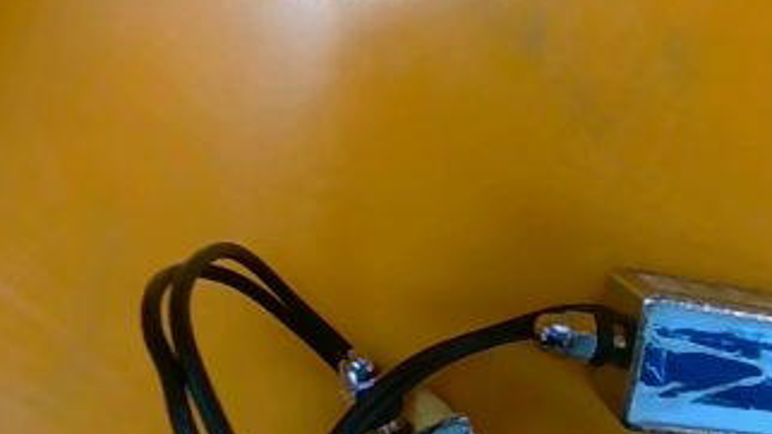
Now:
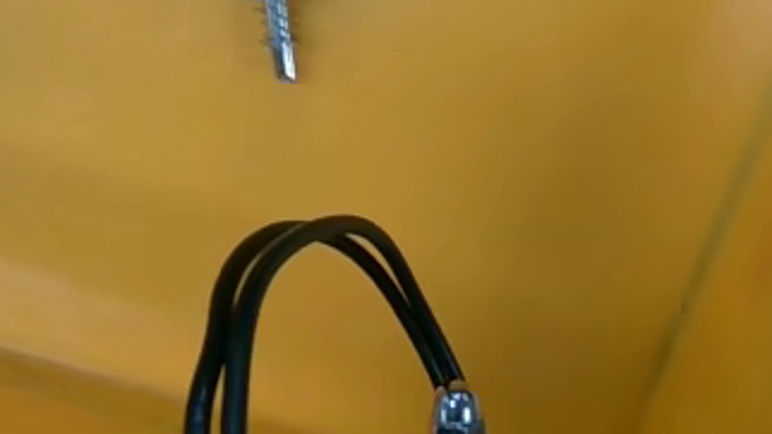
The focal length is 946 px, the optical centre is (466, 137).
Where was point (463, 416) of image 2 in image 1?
moved
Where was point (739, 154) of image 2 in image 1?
out of view
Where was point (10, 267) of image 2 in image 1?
out of view
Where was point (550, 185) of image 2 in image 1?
out of view
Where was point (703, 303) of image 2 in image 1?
out of view
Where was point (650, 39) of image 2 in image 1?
out of view
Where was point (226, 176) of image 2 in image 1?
out of view
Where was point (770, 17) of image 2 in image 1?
out of view
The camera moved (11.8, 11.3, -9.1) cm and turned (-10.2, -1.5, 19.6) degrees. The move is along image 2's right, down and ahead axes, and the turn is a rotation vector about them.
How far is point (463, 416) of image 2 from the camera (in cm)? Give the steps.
Match in image 1: it moved, so can't triangulate
Depth: about 9.7 cm
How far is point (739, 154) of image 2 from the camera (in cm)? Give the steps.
Match in image 1: out of view, so can't triangulate
Depth: about 25.2 cm
